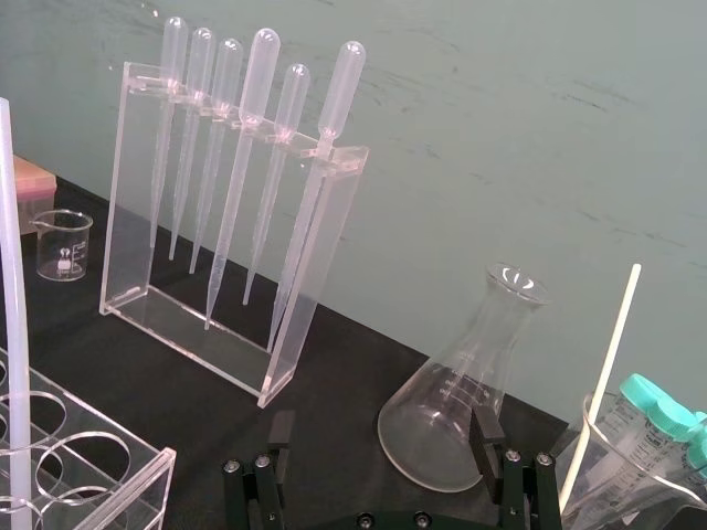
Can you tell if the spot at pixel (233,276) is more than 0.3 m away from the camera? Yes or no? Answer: yes
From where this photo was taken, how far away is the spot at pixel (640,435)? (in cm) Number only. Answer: 26.7
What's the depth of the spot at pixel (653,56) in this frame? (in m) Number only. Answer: 0.496
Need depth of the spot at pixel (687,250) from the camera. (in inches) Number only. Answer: 21.3
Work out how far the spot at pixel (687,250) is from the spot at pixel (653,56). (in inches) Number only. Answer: 9.3
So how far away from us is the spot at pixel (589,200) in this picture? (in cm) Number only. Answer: 56.1
